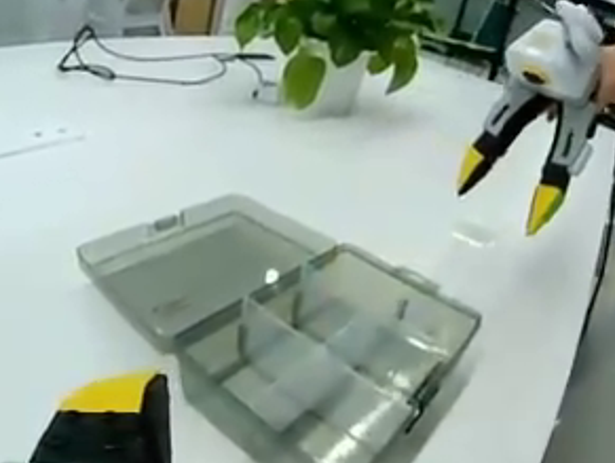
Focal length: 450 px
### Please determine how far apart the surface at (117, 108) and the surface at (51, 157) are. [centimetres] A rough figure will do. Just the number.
19

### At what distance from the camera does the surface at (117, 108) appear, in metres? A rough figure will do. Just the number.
0.60

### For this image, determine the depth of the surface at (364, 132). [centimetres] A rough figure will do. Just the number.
72

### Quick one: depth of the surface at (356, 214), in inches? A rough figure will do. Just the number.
18

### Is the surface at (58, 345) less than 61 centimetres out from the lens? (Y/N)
Y

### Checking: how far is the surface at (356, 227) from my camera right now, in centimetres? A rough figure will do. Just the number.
44

